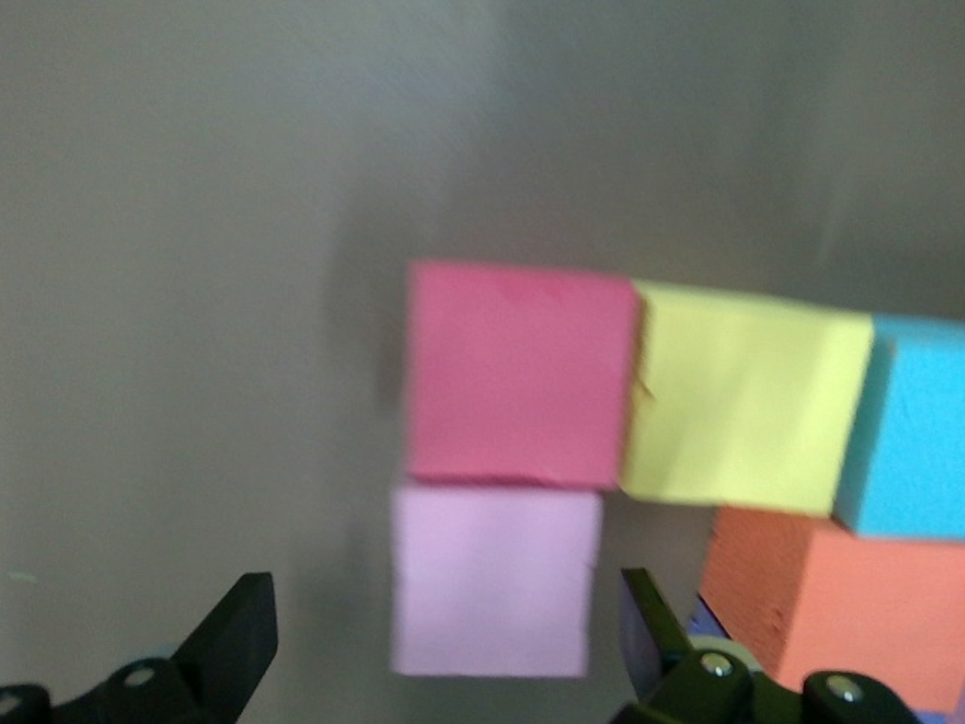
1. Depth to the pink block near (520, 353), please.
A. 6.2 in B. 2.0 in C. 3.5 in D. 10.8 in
A
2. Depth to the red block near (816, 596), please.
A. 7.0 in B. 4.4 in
A
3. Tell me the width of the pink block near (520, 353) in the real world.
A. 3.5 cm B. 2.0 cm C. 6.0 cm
C
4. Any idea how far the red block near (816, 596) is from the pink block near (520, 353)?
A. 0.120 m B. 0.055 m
A
